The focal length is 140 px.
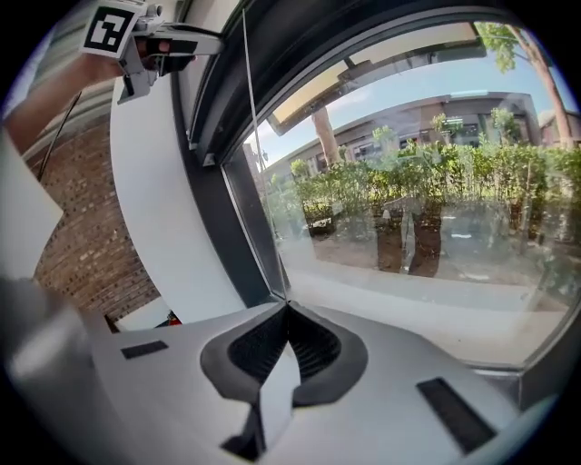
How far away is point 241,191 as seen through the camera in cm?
43.6

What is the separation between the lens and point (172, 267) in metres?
0.364

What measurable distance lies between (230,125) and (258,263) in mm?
465

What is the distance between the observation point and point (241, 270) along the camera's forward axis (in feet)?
1.646

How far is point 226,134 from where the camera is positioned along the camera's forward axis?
0.873ft

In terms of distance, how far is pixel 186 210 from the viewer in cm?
39.3

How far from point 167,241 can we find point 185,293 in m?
0.192

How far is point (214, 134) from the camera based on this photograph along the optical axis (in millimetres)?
235

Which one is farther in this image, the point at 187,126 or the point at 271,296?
the point at 271,296

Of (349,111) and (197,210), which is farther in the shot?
(197,210)

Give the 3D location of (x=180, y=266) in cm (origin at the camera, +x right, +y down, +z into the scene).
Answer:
(-37.3, 10.9, 38.1)

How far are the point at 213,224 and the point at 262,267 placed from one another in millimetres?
249

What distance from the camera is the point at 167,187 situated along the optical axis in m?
0.344

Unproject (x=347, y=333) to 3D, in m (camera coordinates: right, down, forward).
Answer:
(0.029, 0.052, 0.059)

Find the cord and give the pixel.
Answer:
(253, 111)

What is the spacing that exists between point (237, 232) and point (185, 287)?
0.898ft

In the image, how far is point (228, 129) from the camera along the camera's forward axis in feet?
0.801
